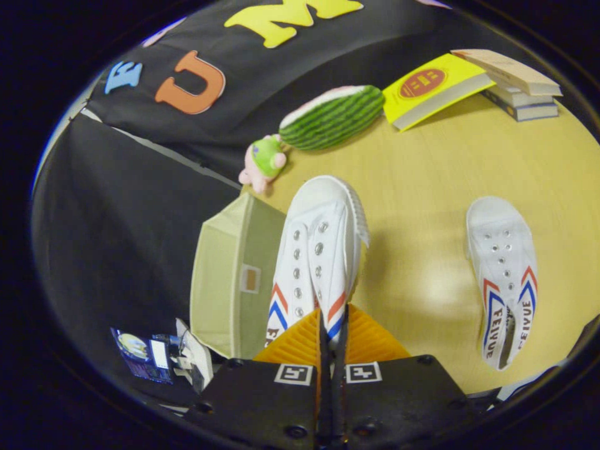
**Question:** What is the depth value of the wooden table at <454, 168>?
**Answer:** Somewhere near 10.1 in.

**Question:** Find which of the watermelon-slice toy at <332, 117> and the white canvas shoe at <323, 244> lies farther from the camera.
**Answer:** Looks like the watermelon-slice toy.

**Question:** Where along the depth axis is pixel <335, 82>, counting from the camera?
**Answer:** That's 19.0 in.

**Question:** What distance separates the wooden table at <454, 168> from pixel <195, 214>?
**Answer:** They're about 43.0 in apart.

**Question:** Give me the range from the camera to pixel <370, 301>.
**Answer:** About 10.8 in.

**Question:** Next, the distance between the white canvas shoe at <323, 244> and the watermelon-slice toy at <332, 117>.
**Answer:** Close to 14.9 in.

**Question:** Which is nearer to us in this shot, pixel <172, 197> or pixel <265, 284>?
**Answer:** Pixel <265, 284> is the nearer one.

